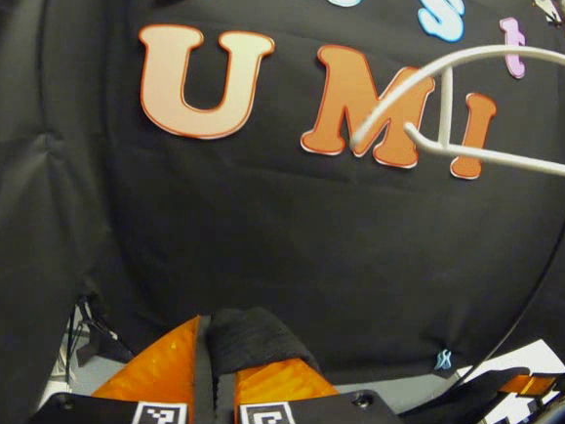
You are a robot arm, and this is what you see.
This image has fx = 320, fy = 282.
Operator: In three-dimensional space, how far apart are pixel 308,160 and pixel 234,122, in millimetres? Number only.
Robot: 222
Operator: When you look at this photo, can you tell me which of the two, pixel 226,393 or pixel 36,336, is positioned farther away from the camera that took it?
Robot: pixel 36,336
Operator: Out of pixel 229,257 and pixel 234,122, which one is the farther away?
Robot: pixel 229,257
